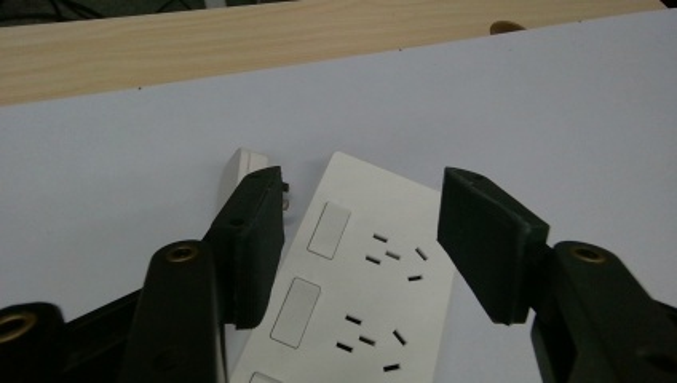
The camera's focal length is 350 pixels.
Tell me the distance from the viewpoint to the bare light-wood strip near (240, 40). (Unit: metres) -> 0.292 m
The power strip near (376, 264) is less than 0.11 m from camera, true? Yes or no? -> no
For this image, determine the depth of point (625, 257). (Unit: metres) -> 0.229 m
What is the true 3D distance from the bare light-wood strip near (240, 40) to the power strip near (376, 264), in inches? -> 8.9 in
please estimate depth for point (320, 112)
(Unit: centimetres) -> 24.4 cm
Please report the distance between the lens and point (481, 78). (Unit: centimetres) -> 28.5 cm
